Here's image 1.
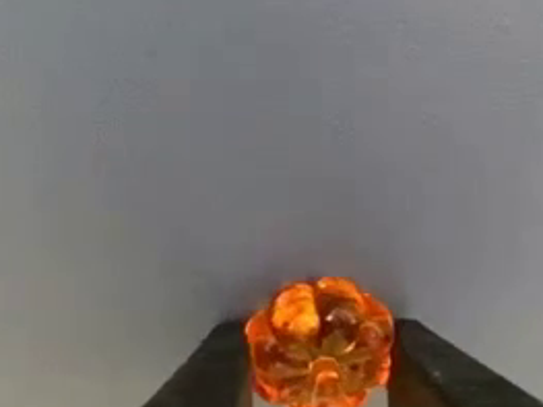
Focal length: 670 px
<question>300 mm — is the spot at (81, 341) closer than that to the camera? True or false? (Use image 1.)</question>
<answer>true</answer>
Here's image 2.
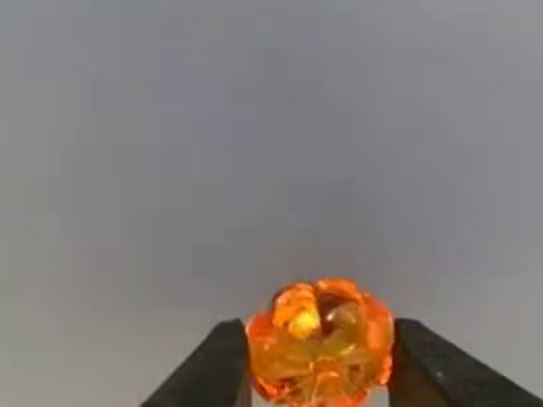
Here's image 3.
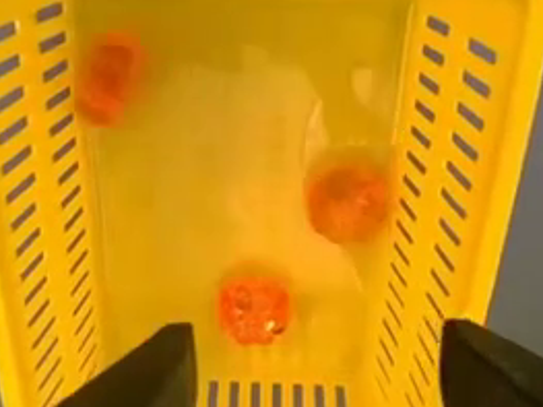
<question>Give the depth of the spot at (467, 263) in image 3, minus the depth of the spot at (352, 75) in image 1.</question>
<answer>60 mm</answer>
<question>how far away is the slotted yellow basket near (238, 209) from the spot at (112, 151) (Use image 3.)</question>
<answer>about 40 mm</answer>
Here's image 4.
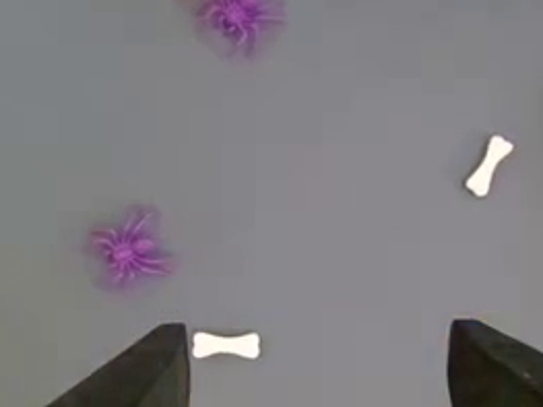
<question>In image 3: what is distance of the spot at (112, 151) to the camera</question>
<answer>about 192 mm</answer>
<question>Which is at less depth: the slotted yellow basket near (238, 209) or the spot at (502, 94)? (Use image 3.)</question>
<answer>the spot at (502, 94)</answer>
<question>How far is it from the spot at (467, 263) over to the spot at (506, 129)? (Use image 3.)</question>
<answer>about 32 mm</answer>
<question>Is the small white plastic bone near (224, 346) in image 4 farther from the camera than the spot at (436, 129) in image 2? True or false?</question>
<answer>true</answer>
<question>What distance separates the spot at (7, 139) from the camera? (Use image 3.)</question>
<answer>about 149 mm</answer>
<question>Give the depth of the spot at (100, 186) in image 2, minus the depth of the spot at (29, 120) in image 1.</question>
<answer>21 mm</answer>
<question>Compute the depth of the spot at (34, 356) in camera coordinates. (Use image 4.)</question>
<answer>about 234 mm</answer>
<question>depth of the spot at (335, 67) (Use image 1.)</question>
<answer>about 87 mm</answer>
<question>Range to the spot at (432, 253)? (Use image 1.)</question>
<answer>about 102 mm</answer>
